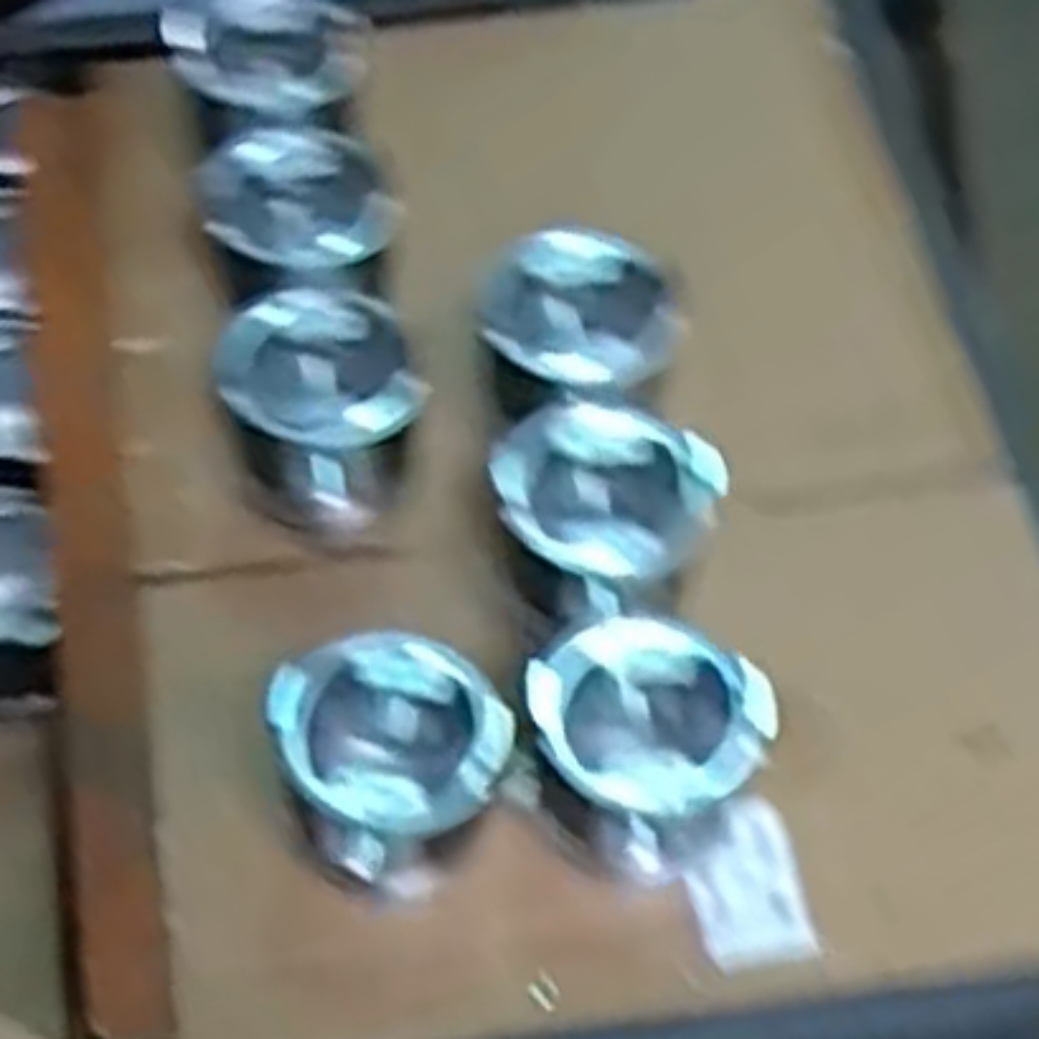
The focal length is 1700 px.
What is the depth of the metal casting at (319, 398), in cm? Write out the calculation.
Opposite edges: (319, 287), (319, 538)
Real size ≈ 13.4 cm
Apparent size = 538 - 287 = 251 px
Distance from the camera = focal length · real size / apparent size = 1700 · 13.4 / 251 = 90.8 cm
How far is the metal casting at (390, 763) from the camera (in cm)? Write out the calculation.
Opposite edges: (395, 630), (395, 897)
Real size ≈ 12.4 cm
Apparent size = 897 - 630 = 267 px
Distance from the camera = focal length · real size / apparent size = 1700 · 12.4 / 267 = 79.0 cm
